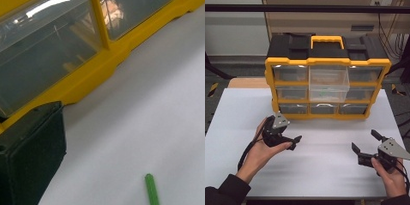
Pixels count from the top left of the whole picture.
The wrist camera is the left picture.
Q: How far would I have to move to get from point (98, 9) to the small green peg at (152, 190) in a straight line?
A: 15 centimetres
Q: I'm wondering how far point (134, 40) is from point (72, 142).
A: 12 centimetres
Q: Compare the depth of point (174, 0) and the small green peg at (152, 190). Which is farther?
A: Point (174, 0)
